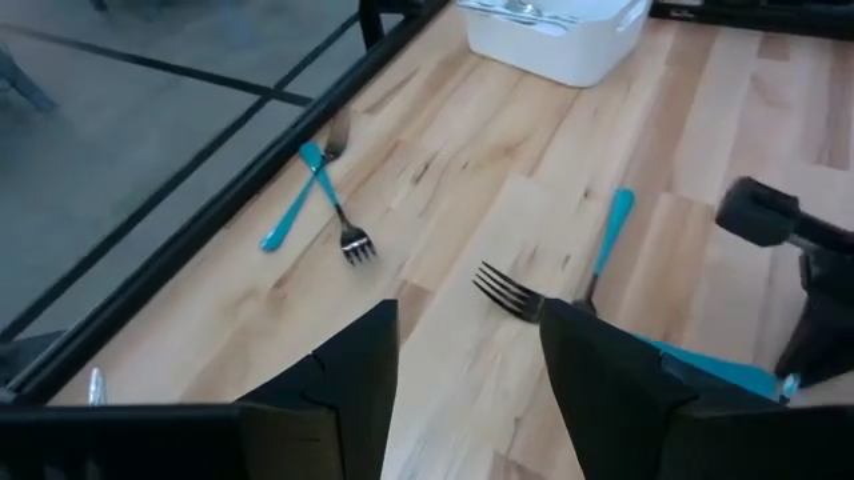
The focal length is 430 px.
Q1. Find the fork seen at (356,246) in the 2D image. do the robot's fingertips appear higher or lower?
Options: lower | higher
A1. lower

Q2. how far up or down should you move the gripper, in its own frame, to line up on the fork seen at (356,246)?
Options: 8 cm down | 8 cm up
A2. 8 cm down

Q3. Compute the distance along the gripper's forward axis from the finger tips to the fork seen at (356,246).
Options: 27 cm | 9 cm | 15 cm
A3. 27 cm

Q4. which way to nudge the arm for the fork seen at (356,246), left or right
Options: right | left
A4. left

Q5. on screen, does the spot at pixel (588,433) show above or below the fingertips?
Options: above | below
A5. below

